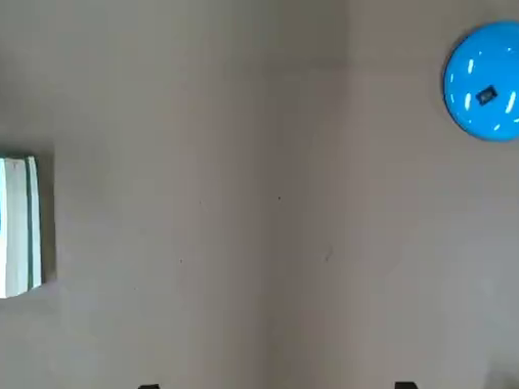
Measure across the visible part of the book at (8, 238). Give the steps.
Actual size ≈ 16.7 cm
Endpoints: (8, 158), (8, 297)
Size in the image = 297 - 158 = 139 px
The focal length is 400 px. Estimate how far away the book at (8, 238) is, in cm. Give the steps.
Distance = focal length · actual size / size in the image = 400 · 16.7 / 139 = 48.1 cm
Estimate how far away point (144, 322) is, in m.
0.532
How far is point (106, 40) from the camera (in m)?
0.485
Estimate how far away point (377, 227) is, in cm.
51.4
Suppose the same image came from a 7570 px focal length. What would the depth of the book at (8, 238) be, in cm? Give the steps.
Distance = focal length · actual size / size in the image = 7570 · 16.7 / 139 = 909.5 cm
